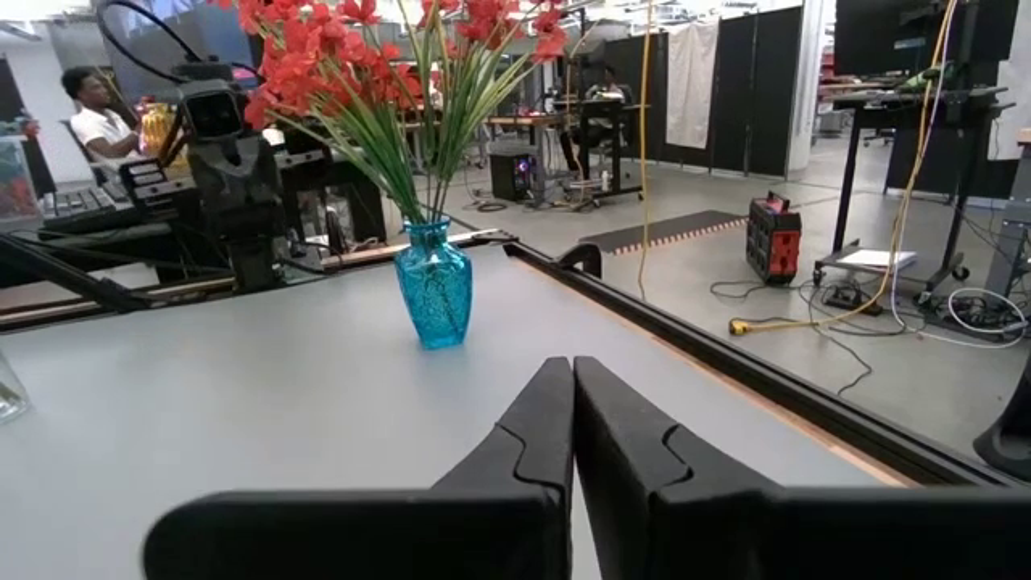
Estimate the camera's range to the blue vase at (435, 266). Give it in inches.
20.5 inches.
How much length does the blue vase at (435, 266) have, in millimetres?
127 millimetres.
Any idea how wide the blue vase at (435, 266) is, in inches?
2.9 inches.
